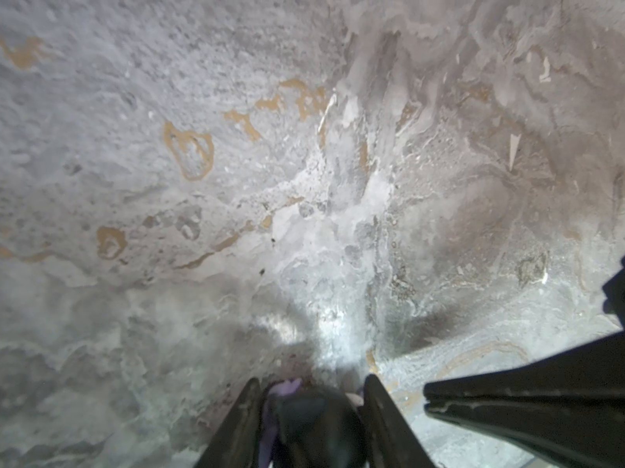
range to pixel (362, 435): 9 cm
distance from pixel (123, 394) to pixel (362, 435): 8 cm
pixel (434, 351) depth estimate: 14 cm
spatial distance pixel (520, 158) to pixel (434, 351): 12 cm
